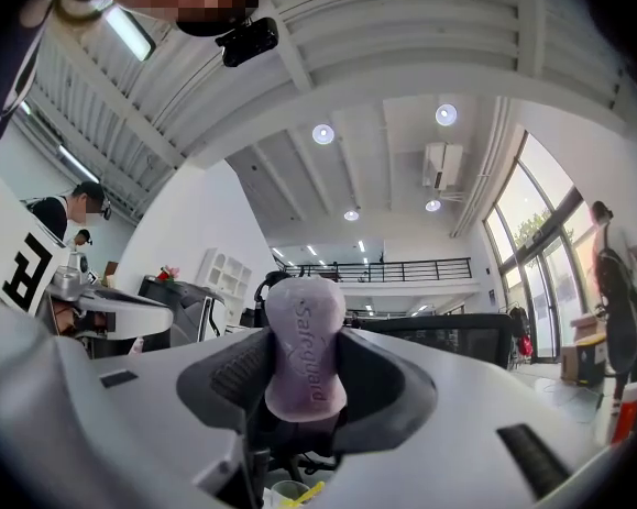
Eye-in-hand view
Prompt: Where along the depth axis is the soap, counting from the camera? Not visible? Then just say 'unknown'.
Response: Maybe 0.09m.

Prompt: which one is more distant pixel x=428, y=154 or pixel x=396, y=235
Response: That would be pixel x=396, y=235.

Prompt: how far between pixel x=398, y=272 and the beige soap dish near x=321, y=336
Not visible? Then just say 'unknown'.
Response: unknown

